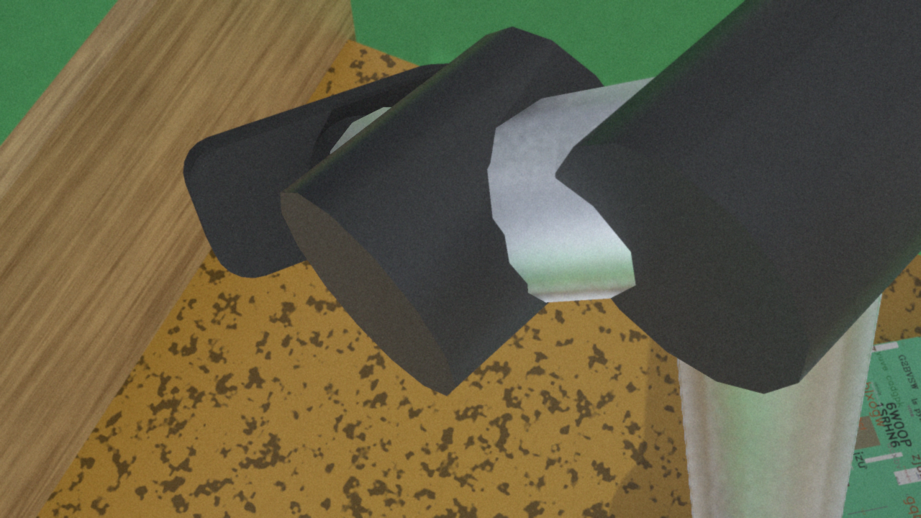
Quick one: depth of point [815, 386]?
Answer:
~246 mm
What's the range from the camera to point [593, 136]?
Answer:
~205 mm
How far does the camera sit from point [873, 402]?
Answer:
~646 mm
